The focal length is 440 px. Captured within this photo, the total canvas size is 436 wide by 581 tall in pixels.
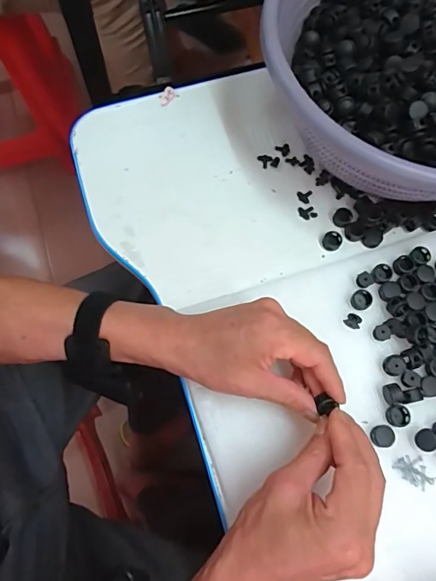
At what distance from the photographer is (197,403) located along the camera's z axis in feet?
1.20

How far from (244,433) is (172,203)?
0.742ft

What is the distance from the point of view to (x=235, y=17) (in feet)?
3.98

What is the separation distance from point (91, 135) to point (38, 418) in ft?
1.02

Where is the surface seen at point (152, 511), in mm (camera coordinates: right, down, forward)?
(-107, 361, 717)

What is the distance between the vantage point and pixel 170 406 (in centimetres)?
80.1

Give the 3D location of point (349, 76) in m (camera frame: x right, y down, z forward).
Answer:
(0.115, -0.187, 0.390)

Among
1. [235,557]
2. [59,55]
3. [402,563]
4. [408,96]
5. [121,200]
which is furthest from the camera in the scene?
[59,55]

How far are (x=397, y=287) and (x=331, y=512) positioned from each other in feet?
0.68

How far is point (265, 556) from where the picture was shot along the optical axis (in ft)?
0.88

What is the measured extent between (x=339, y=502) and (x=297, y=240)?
0.770 feet

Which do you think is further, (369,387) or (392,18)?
(392,18)

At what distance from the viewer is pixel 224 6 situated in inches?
22.83

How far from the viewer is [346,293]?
0.39 meters

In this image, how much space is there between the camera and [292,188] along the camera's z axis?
0.44 meters

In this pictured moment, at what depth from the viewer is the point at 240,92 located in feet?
1.54

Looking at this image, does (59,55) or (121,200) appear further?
(59,55)

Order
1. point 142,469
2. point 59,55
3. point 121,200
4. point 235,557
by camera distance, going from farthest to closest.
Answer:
point 59,55 → point 142,469 → point 121,200 → point 235,557

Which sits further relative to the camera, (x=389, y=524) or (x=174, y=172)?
(x=174, y=172)

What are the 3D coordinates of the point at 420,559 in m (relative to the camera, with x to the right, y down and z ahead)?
(0.151, 0.201, 0.329)

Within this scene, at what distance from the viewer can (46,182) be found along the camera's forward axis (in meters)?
1.11

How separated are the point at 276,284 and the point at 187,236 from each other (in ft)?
0.32

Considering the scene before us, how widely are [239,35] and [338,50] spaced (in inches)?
38.43
